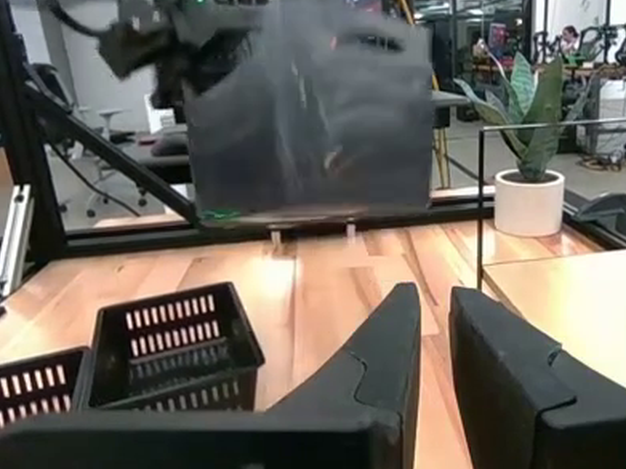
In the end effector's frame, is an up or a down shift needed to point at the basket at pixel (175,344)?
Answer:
down
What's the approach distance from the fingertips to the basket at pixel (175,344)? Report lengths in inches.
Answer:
11.5 inches
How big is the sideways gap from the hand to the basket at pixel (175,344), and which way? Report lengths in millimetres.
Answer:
left 201 millimetres
